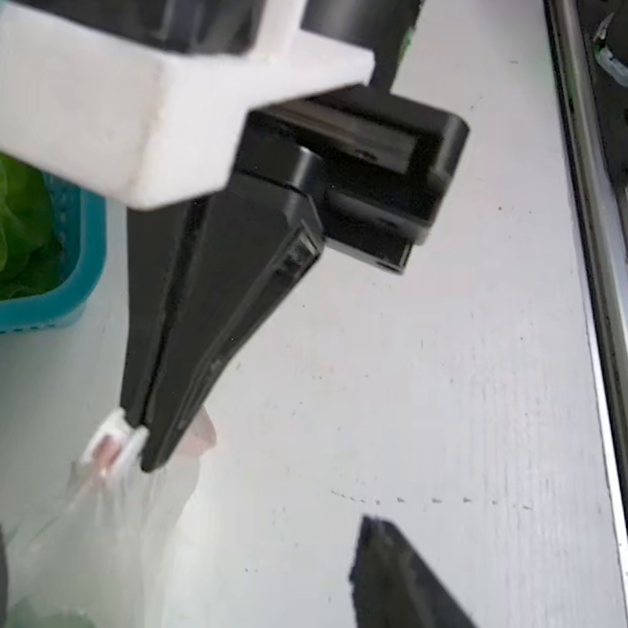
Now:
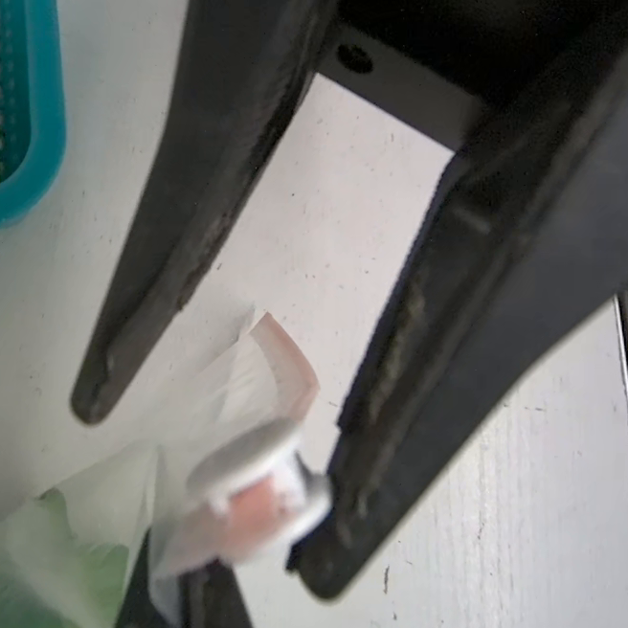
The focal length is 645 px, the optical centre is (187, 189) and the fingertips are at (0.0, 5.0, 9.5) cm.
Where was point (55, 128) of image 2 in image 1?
[98, 247]
